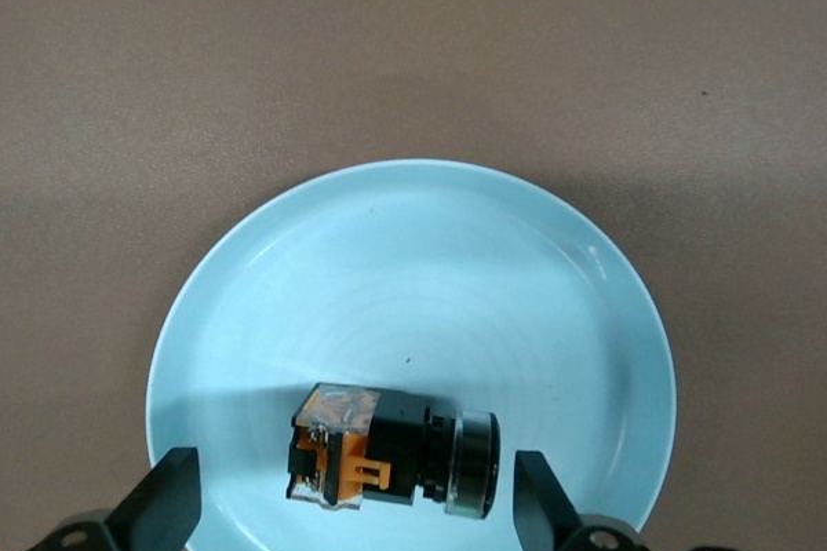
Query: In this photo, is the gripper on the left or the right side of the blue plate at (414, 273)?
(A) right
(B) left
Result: (B)
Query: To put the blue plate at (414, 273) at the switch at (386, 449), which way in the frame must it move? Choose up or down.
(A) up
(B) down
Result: (B)
